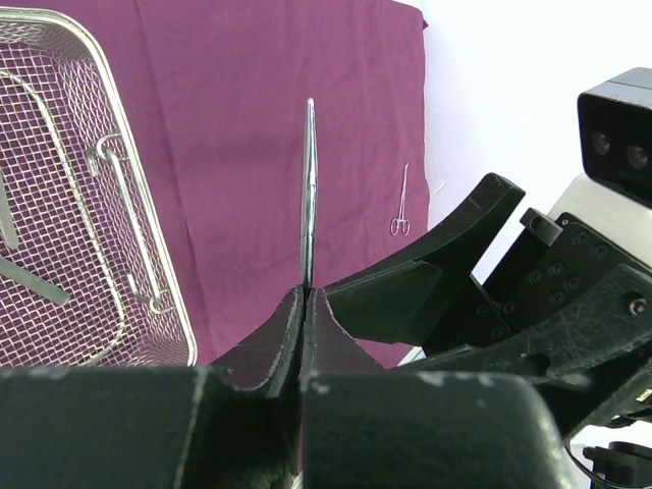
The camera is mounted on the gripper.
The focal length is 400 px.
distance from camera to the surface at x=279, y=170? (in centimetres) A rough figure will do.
Around 45 centimetres.

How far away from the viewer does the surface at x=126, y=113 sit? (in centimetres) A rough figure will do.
It's roughly 31 centimetres from the lens.

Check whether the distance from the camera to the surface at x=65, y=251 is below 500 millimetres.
yep

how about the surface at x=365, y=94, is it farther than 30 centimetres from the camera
yep

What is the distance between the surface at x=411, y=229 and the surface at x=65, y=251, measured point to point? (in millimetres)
Straight line: 565 millimetres.

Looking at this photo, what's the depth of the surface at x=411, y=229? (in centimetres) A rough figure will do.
I'd estimate 73 centimetres.

